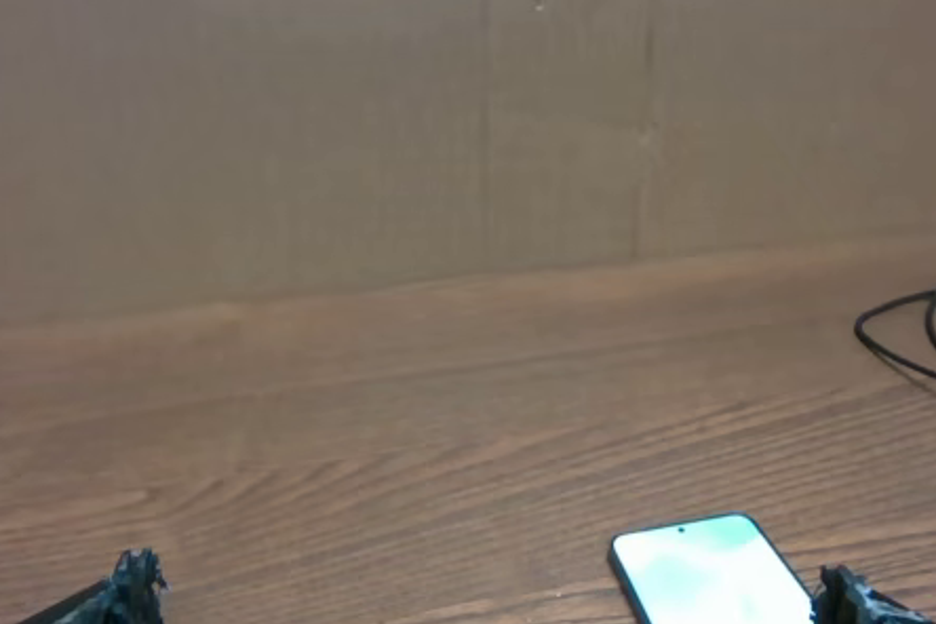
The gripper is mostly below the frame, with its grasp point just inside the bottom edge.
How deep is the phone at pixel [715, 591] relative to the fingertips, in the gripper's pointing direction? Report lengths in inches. The remaining forward travel before the fingers are even with the phone at pixel [715, 591] is 6 in.
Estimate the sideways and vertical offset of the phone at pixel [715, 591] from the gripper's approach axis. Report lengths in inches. To center the phone at pixel [715, 591] on the tool axis, the gripper moves 4 in right and 6 in down.
